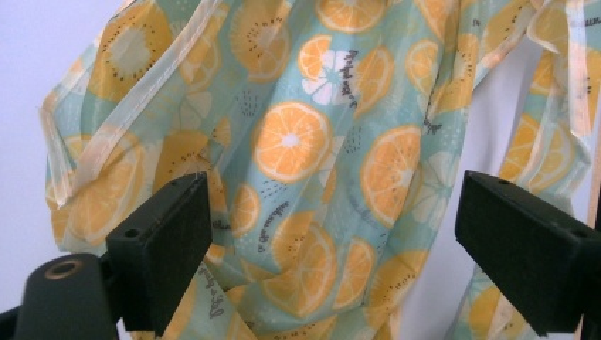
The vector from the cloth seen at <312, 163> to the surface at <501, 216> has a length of 12.3 centimeters.
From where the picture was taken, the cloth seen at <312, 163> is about 19.3 centimeters away.
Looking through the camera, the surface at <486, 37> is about 17.2 centimeters away.
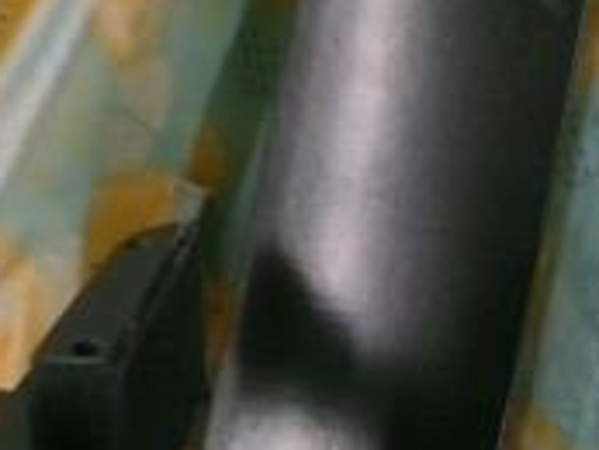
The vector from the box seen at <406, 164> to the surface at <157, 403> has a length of 4.8 centimeters.
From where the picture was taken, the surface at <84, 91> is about 11.2 centimeters away.
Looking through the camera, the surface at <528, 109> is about 10.7 centimeters away.
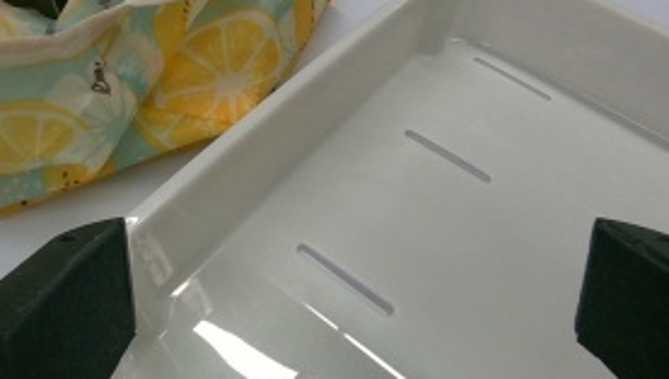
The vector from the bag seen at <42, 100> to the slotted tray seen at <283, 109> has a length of 6.3 centimeters.
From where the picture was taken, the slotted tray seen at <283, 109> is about 15.3 centimeters away.
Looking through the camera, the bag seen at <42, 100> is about 12.7 centimeters away.
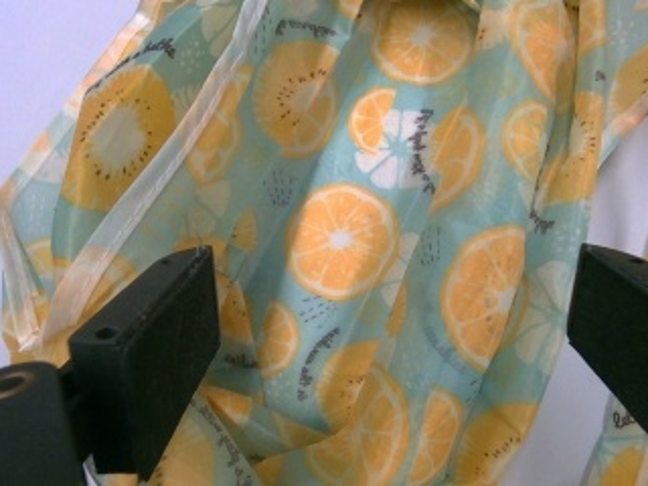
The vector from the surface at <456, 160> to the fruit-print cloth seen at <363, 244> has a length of 5.5 centimeters.
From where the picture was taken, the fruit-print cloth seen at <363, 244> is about 19.8 centimeters away.
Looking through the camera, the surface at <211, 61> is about 15.0 centimeters away.
